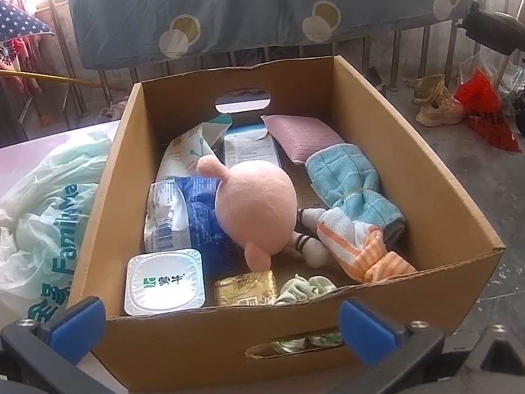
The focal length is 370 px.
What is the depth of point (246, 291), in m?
0.31
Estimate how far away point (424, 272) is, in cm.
19.5
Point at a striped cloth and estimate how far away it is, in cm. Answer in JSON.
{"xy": [369, 253], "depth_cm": 29.9}
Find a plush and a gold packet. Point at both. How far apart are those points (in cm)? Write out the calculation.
Plush: at (258, 214), depth ≈ 32.8 cm
Gold packet: at (245, 286), depth ≈ 31.2 cm
Difference across the image ≈ 6.4 cm
Depth difference = 32.8 - 31.2 = 1.6 cm
Total distance = √(difference across the image² + depth difference²) = √(6.4² + 1.6²) = 6.6 cm
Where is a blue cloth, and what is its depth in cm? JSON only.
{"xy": [353, 189], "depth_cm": 37.3}
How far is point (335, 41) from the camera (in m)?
1.34
